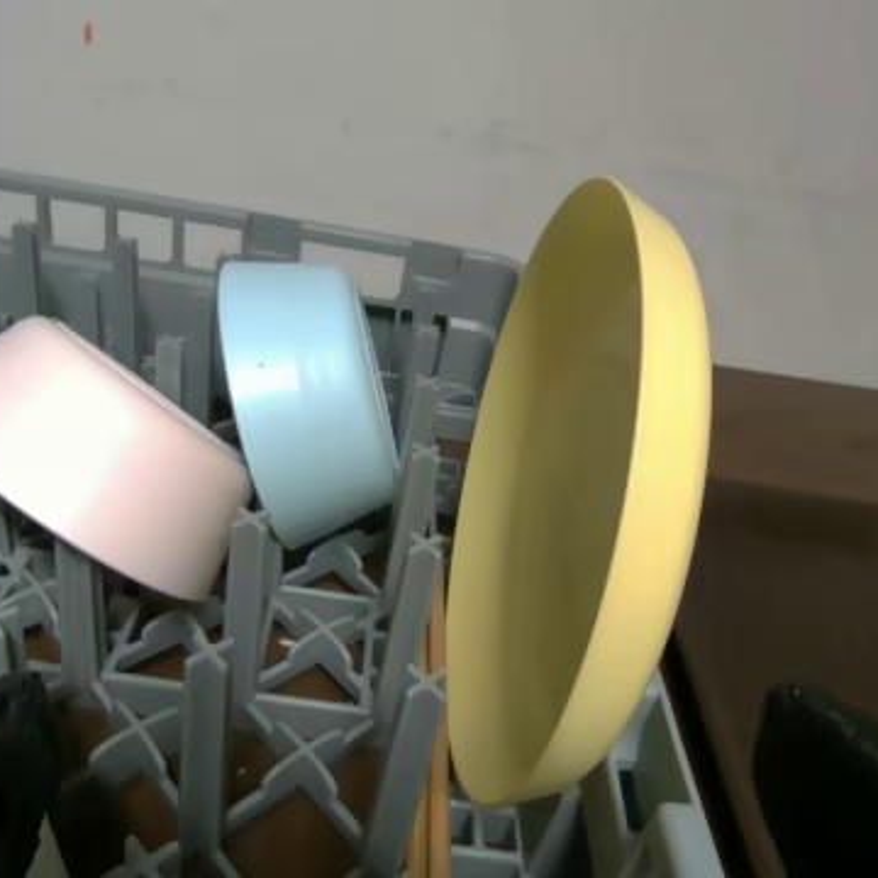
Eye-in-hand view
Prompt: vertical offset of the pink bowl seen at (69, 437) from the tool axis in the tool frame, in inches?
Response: 1.2 in down.

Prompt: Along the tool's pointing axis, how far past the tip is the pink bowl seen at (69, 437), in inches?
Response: 5.5 in.

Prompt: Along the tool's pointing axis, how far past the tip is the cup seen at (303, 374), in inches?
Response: 7.2 in.

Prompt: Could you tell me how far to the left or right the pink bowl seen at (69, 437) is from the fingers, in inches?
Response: 3.8 in left.

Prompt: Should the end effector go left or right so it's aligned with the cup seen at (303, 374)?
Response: Left.

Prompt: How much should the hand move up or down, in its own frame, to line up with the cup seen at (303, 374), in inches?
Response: 1.1 in down.

